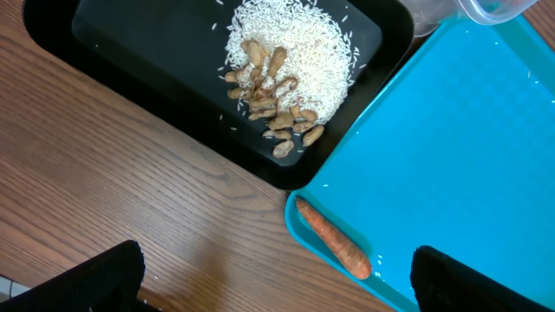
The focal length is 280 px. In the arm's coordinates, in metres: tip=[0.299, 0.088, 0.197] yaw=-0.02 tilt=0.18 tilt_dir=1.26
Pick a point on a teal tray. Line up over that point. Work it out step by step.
Teal tray: at (434, 178)
Going straight down, the gripper lands at: (268, 135)
Error right in the image ≈ 0.186 m
Error up in the image ≈ -0.049 m
Image right, in the arm's axes = (cos(yaw), sin(yaw)) = (cos(-0.02), sin(-0.02)) = (1.000, -0.020)
Image up, in the arm's axes = (-sin(yaw), cos(yaw)) = (0.020, 1.000)
Move = error right × image right + error up × image up = 0.186 × (1.000, -0.020) + (-0.049) × (0.020, 1.000) = (0.185, -0.053) m
New position = tip + move = (0.299, 0.088) + (0.185, -0.053) = (0.484, 0.035) m
Distance to move = √(0.185² + (-0.053)²) = 0.192 m
Lined up to begin with (within 0.02 m)? 0.192 ≥ 0.02, so no
